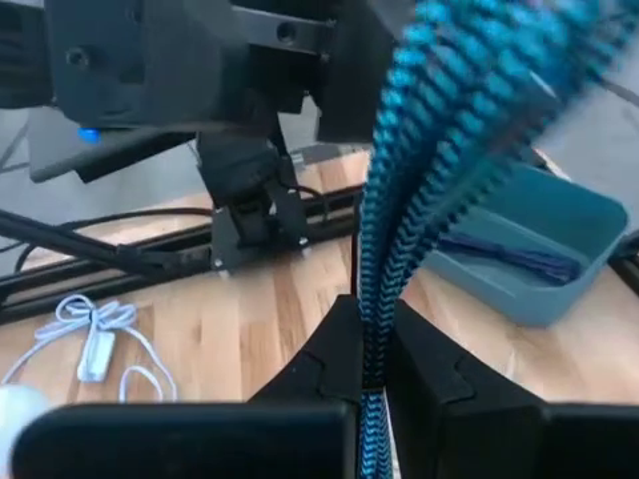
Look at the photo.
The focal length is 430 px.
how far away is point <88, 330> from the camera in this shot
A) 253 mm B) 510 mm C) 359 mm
B
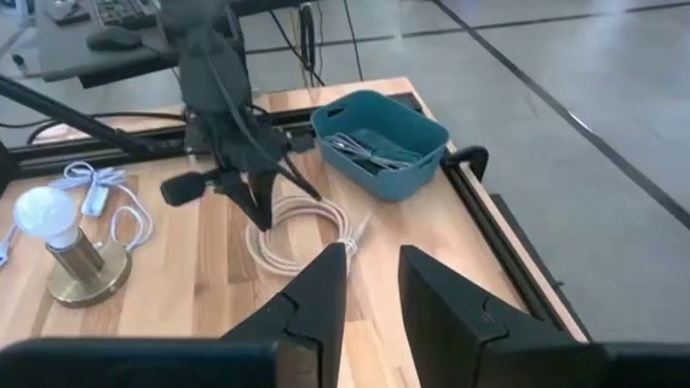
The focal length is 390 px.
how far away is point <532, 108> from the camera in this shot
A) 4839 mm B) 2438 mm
B
